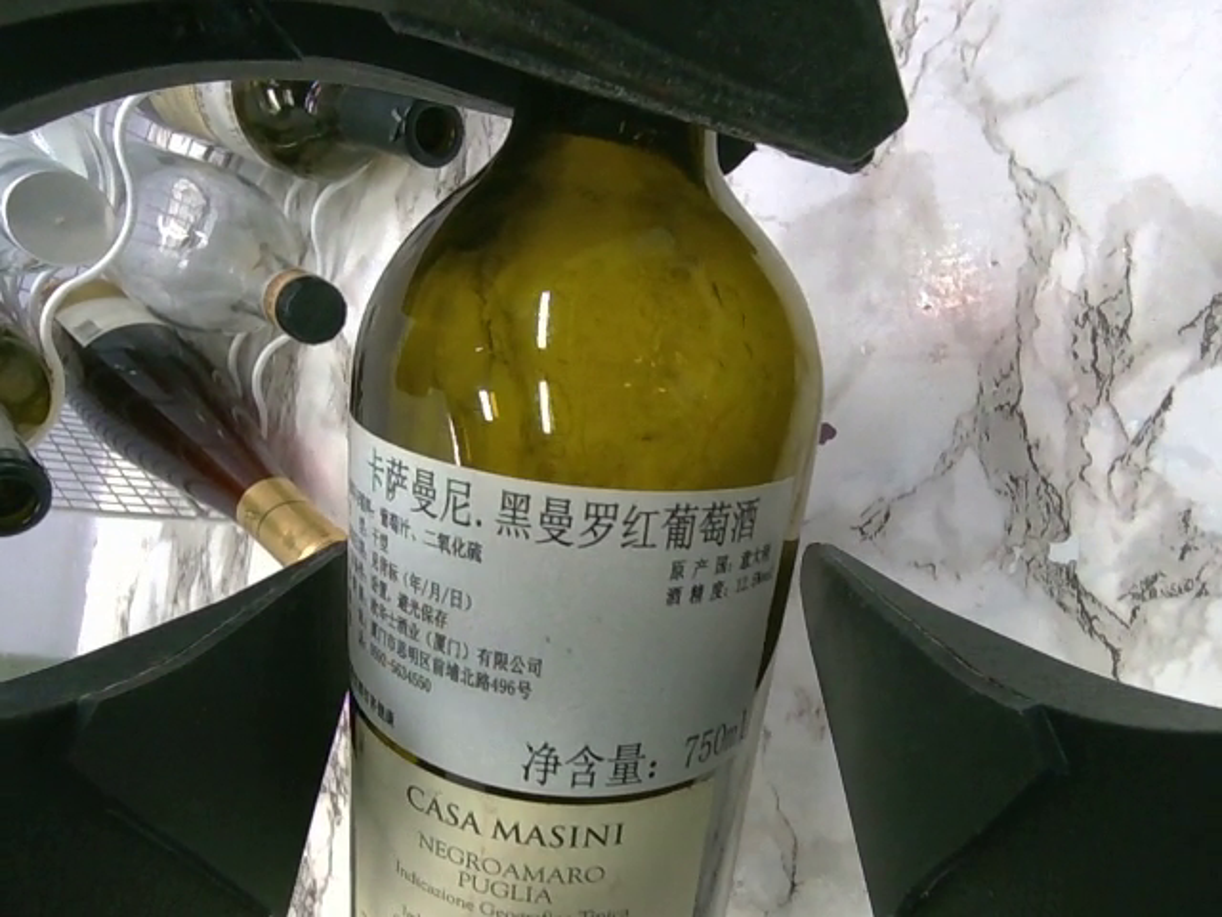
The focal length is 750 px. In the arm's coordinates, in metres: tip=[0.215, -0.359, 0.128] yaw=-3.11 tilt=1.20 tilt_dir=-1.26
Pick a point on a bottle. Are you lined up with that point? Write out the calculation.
Bottle: at (587, 371)
Going straight down, the gripper lands at: (583, 562)
Offset right in the picture ~ 0.040 m
Offset up in the picture ~ 0.017 m
Picture right, in the arm's axes = (cos(yaw), sin(yaw)) = (cos(-3.11), sin(-3.11)) = (-1.000, -0.032)
Picture up, in the arm's axes = (-sin(yaw), cos(yaw)) = (0.032, -1.000)
Move = offset right * picture right + offset up * picture up = 0.040 * (-1.000, -0.032) + 0.017 * (0.032, -1.000) = (-0.039, -0.018) m
New position = tip + move = (0.215, -0.359) + (-0.039, -0.018) = (0.176, -0.377) m
Distance to move = sqrt((-0.039)**2 + (-0.018)**2) = 0.043 m
Lined up (within 0.02 m)? 0.043 >= 0.02, so no
